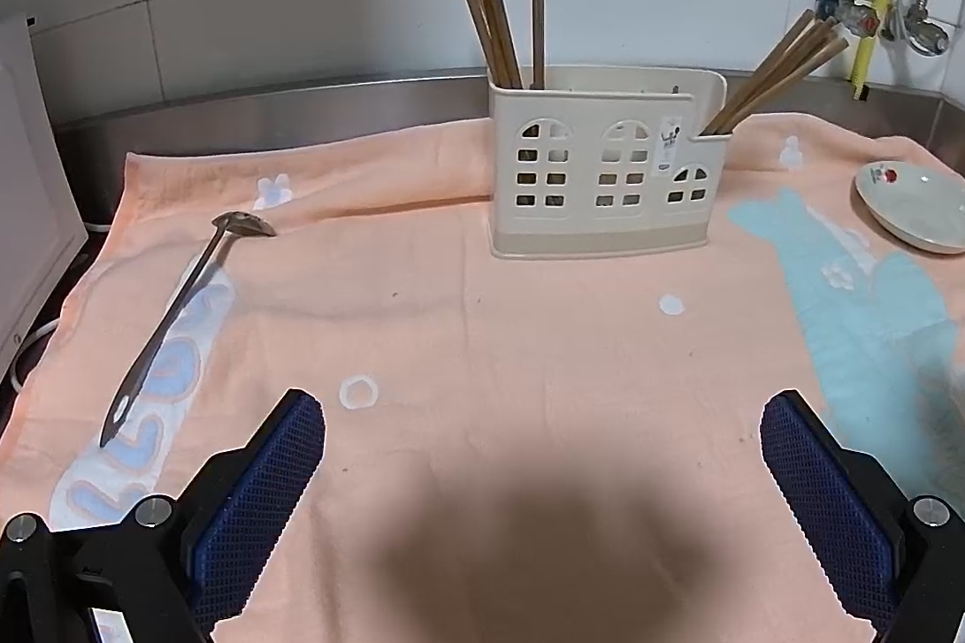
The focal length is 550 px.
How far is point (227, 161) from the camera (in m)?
0.452
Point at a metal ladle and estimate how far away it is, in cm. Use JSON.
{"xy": [234, 223], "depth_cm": 40.5}
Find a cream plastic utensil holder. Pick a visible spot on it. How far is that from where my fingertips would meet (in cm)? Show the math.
Where the fingertips would meet: pixel (540, 383), depth ≈ 13.1 cm
Cream plastic utensil holder: pixel (603, 166), depth ≈ 40.6 cm
Ahead = object depth − fingertip depth = 40.6 − 13.1 = 27.5 cm
Right of the fingertips ≈ 4.7 cm
Down from the fingertips ≈ -9.1 cm
Straight-line distance = √(ahead² + right² + down²) = √(27.5² + 4.7² + (-9.1)²) = 29.3 cm
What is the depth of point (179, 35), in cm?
40.5
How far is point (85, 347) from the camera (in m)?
0.294
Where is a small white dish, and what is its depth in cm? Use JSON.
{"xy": [922, 207], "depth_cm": 53.7}
